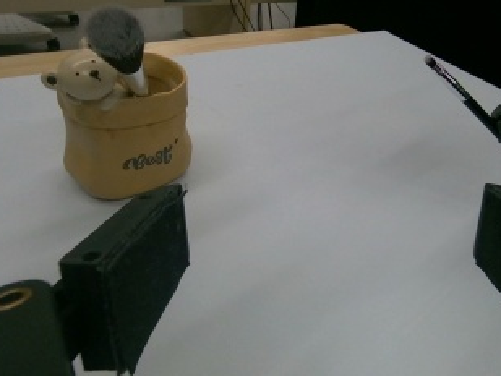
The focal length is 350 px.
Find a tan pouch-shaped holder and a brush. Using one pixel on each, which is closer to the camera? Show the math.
Tan pouch-shaped holder: pixel (128, 145), depth ≈ 22.0 cm
Brush: pixel (114, 34), depth ≈ 15.3 cm
Depths: 15.3 < 22.0
Answer: brush
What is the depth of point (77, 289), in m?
0.061
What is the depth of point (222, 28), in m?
1.769
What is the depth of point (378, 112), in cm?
41.6
